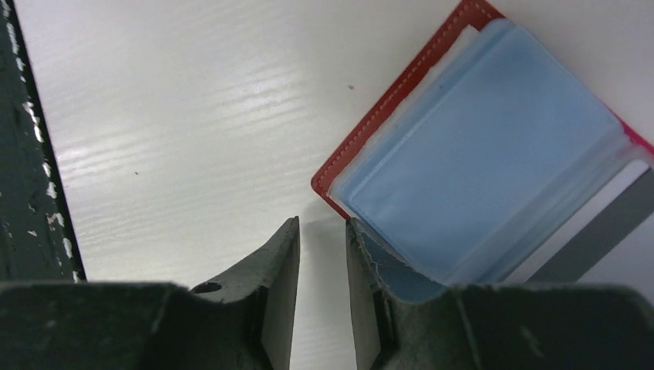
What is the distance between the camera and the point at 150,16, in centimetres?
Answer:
17.2 cm.
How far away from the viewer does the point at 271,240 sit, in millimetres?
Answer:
113 mm.
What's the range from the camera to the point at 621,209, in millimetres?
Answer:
126 mm.
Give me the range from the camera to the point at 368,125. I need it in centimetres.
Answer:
15.2 cm.
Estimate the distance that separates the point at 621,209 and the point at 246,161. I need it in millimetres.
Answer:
159 mm.
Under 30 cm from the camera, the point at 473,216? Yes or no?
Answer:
Yes.
